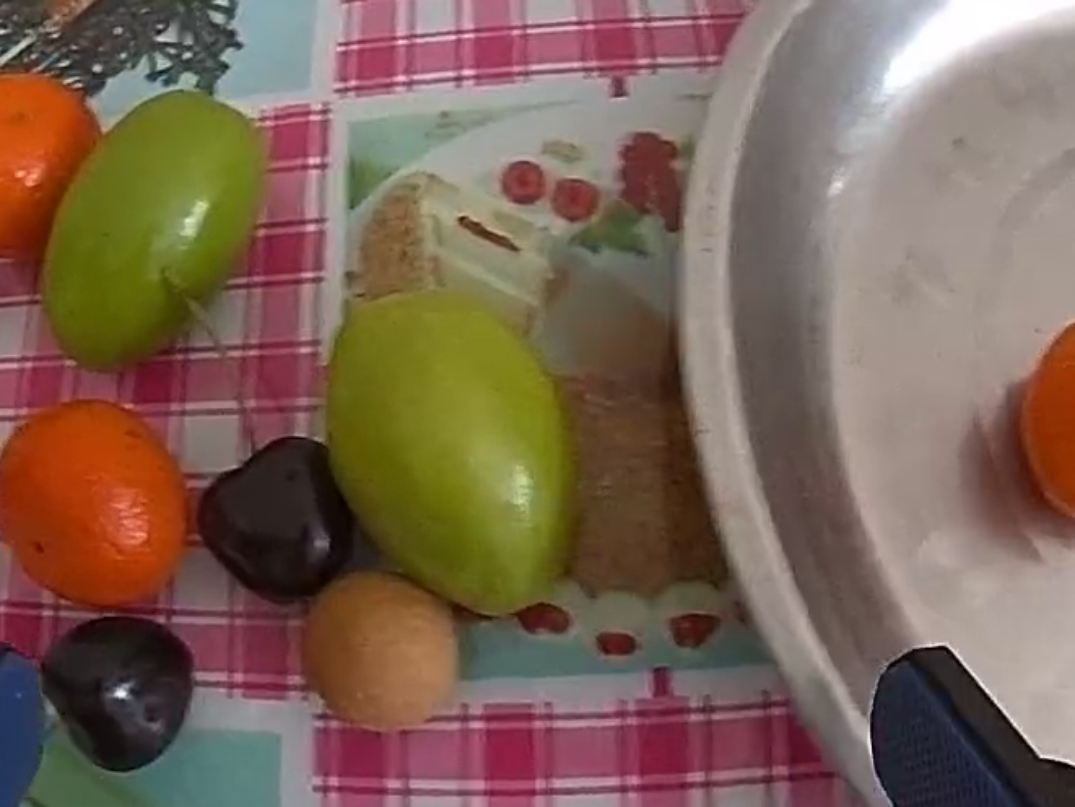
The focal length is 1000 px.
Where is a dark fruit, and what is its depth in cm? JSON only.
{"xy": [282, 527], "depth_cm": 16.0}
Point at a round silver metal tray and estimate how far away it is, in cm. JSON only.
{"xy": [1049, 87], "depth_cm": 18.6}
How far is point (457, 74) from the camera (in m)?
0.209
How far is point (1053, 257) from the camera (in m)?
0.175
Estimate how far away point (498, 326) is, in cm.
16.0
